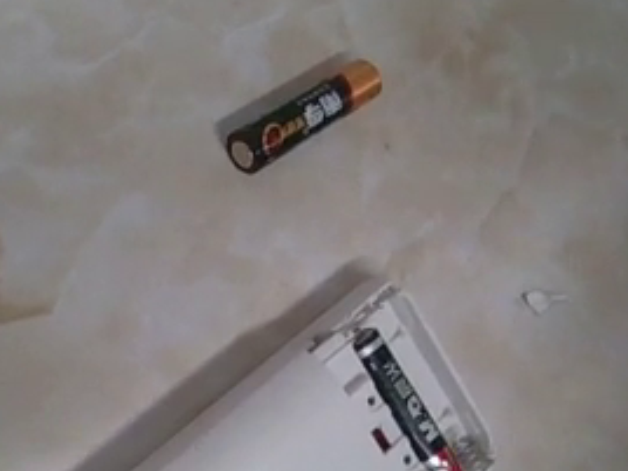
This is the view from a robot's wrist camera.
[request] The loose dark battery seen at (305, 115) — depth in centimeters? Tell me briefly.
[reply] The depth of the loose dark battery seen at (305, 115) is 21.1 cm.
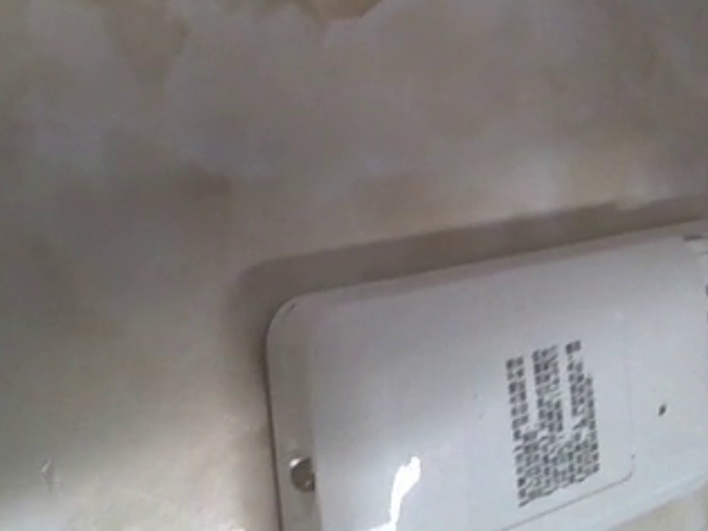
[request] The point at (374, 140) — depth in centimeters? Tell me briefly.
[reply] The depth of the point at (374, 140) is 15.9 cm.
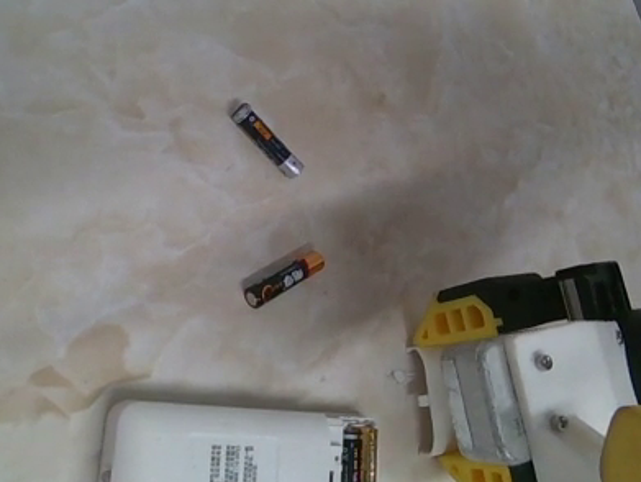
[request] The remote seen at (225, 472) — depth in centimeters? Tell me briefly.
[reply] The depth of the remote seen at (225, 472) is 24.9 cm.
